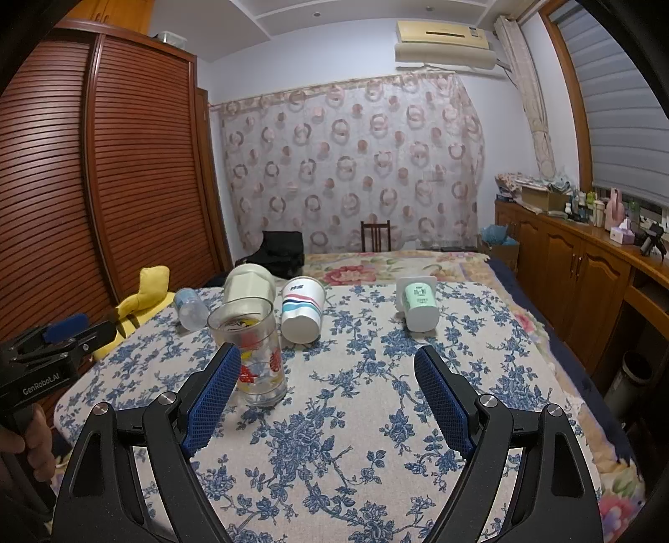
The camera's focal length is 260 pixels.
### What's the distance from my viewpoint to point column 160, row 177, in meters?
Approx. 0.937 m.

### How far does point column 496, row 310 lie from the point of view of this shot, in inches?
Approx. 13.6 in.

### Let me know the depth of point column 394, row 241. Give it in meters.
Approx. 2.115 m.

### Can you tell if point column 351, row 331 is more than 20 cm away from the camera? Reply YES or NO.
YES.

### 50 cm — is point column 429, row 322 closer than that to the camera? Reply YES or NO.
YES.

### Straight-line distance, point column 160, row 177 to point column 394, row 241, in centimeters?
Approx. 178.6 cm.

